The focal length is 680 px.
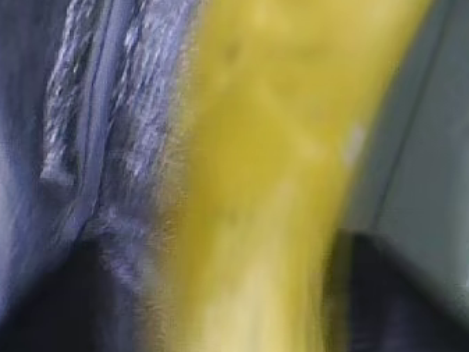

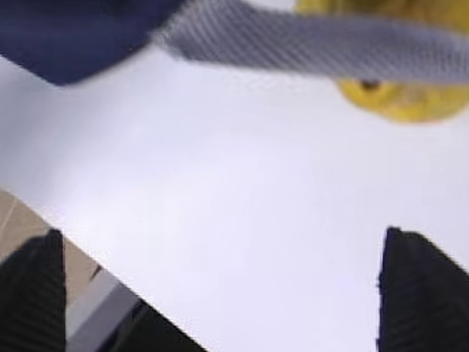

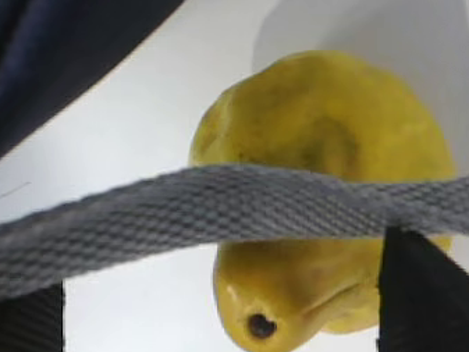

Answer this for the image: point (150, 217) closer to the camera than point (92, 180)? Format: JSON {"value": true}
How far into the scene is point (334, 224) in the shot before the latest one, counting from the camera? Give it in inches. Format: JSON {"value_in": 12.5}
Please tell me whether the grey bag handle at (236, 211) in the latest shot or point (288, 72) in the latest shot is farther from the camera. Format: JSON {"value": "point (288, 72) in the latest shot"}
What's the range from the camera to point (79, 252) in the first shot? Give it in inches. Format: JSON {"value_in": 4.3}
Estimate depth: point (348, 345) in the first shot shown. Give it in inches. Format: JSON {"value_in": 4.2}
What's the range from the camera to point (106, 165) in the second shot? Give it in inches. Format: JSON {"value_in": 14.4}
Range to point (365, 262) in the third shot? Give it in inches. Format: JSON {"value_in": 5.8}
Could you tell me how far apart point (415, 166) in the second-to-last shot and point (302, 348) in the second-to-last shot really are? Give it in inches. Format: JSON {"value_in": 4.0}
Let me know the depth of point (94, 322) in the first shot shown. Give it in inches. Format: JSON {"value_in": 4.0}
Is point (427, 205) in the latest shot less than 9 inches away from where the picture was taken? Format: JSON {"value": true}
